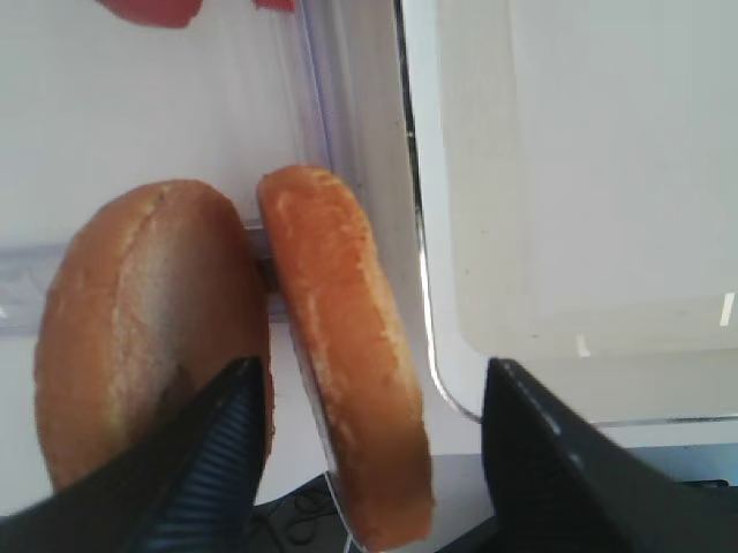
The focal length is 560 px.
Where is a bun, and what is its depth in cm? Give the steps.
Position in the image: (337, 290)
Edge pixels: (309, 366), (405, 340)
Span in pixels = √((405 - 309)² + (366 - 340)²) = 99 px
Physical span ≈ 1.8 cm
Distance from the camera = focal length × physical span / span in pixels = 560 × 1.8 / 99 = 10.2 cm
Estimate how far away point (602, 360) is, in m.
0.20
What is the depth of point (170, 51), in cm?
16.5
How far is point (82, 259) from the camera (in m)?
0.10
